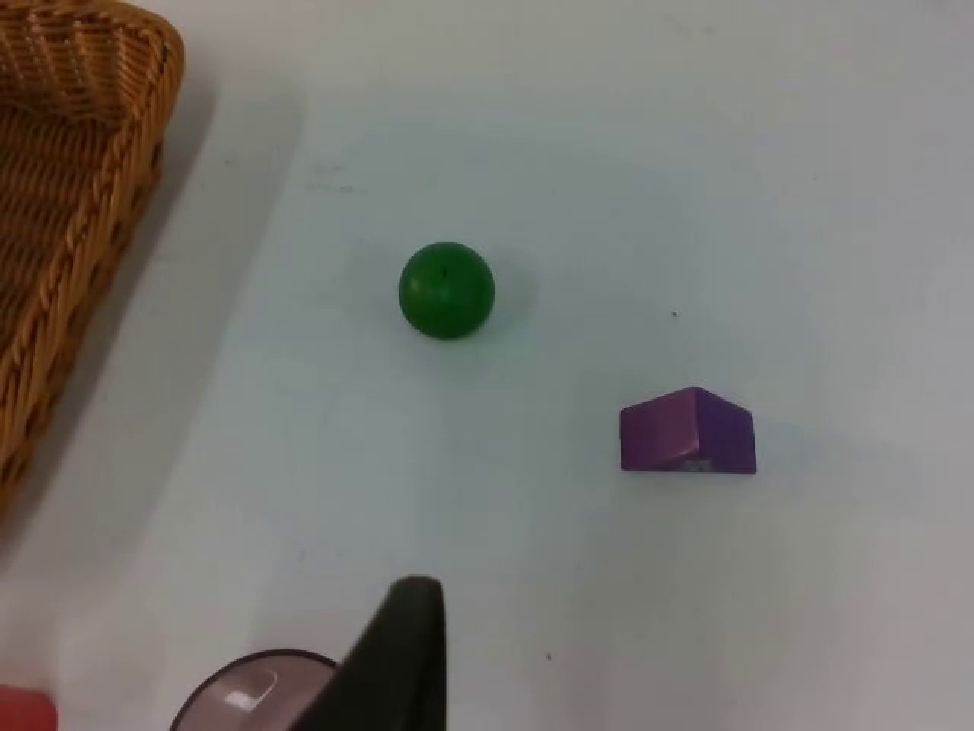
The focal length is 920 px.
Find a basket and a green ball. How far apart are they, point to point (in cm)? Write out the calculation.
Basket: pixel (69, 137), depth ≈ 48.3 cm
Green ball: pixel (445, 288), depth ≈ 41.4 cm
Difference across the image ≈ 21.4 cm
Depth difference = 48.3 - 41.4 = 6.9 cm
Straight-line distance = sqrt(difference across the image^2 + depth difference^2) = sqrt(21.4^2 + 6.9^2) = 22.5 cm
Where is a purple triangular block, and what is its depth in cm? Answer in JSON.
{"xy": [685, 430], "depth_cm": 38.9}
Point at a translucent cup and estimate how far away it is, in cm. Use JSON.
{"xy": [251, 692], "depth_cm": 29.7}
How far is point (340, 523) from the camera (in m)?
0.41
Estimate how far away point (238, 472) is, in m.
0.42
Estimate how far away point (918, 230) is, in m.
0.46
